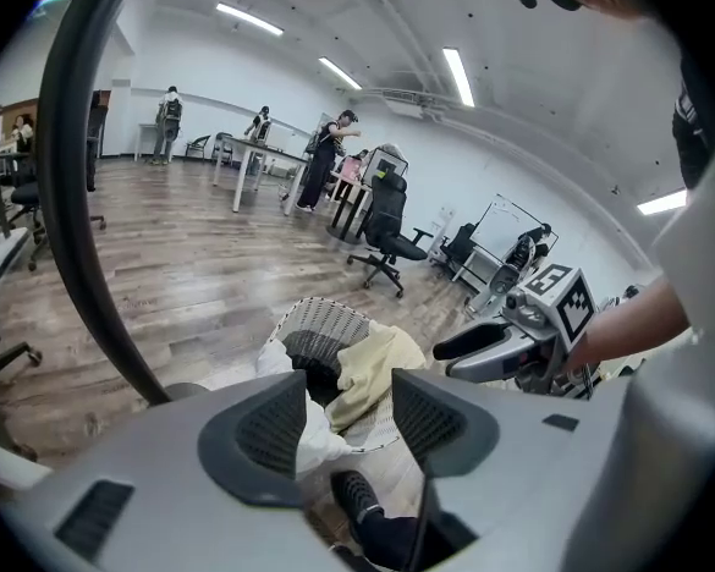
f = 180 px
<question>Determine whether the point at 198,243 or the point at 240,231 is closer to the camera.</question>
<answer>That's the point at 198,243.</answer>
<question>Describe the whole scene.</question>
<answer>A wide, curved view shows a bright room with white walls, a wood-look floor and strip lights on the ceiling. Several people are standing or working around tables in the background, with office chairs nearby. In front, gray gripper jaws are held over a woven container with cloth in it, and a second gripper is on the right.</answer>
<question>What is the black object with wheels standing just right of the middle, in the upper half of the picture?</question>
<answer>An office chair</answer>
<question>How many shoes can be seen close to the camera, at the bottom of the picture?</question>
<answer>One</answer>
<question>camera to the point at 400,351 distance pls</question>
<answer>Estimated at 0.50 metres.</answer>
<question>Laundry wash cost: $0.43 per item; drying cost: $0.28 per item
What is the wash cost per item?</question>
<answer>$0.43 per item</answer>
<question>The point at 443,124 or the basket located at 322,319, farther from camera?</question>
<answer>The point at 443,124, by depth.</answer>
